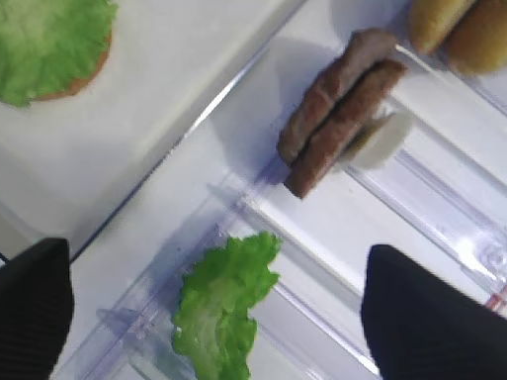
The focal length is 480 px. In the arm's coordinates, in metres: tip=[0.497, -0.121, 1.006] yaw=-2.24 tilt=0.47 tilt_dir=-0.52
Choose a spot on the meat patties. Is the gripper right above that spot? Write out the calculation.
Meat patties: at (339, 111)
Where the gripper would land: (243, 231)
Gap right in the image ≈ 0.047 m
Gap up in the image ≈ 0.061 m
Image right, in the arm's axes = (cos(yaw), sin(yaw)) = (cos(-2.24), sin(-2.24)) = (-0.620, -0.784)
Image up, in the arm's axes = (-sin(yaw), cos(yaw)) = (0.784, -0.620)
Move = gap right * image right + gap up * image up = 0.047 * (-0.620, -0.784) + 0.061 * (0.784, -0.620) = (0.019, -0.075) m
Target = tip + move = (0.497, -0.121) + (0.019, -0.075) = (0.516, -0.196) m
Distance to move = sqrt(0.019^2 + (-0.075)^2) = 0.077 m
Lined up (within 0.02 m)? 0.077 >= 0.02, so no
